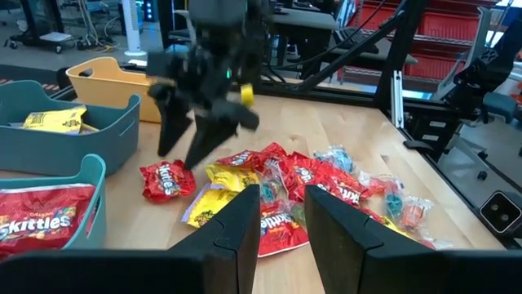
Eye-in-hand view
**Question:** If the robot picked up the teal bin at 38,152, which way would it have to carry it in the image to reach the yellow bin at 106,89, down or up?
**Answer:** Up

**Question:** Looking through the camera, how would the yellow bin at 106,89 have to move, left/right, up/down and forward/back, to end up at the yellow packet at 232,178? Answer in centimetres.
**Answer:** 23.2 cm right, then 14.5 cm down, then 9.4 cm back

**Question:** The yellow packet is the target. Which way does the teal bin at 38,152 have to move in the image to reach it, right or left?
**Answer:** Right

